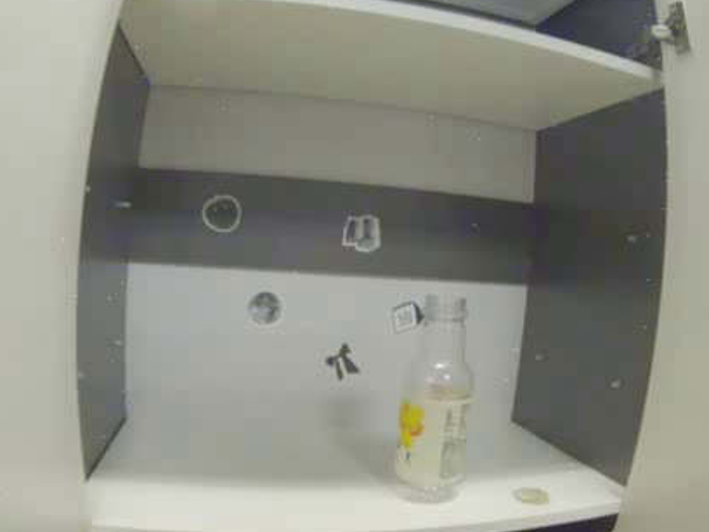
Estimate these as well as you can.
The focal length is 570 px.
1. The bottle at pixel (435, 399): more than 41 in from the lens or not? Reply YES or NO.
NO
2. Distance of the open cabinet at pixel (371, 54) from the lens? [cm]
50.0 cm
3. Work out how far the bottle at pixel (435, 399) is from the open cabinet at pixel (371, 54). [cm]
36.8 cm
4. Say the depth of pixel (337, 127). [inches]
26.3 in
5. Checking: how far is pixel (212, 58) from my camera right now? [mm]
517 mm
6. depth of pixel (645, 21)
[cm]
47.3 cm
